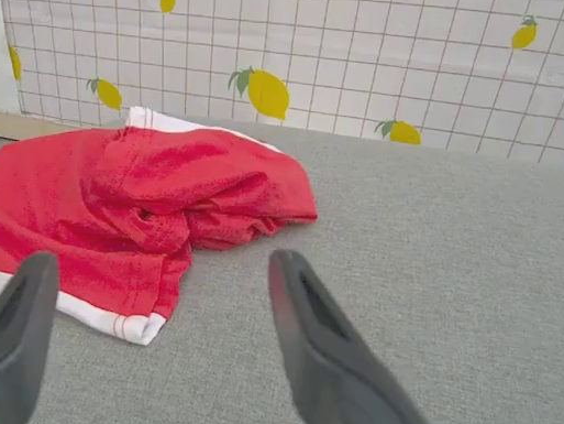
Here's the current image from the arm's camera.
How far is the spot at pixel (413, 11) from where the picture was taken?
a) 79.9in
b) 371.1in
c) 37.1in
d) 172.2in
c
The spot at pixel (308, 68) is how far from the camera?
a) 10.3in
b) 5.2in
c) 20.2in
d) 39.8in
d
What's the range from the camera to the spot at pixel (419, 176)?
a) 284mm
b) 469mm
b
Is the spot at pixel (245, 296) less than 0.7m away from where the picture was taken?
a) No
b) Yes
b
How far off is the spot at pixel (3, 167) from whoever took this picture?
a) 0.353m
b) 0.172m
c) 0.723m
a
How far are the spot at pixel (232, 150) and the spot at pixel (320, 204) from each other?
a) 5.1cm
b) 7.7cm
b
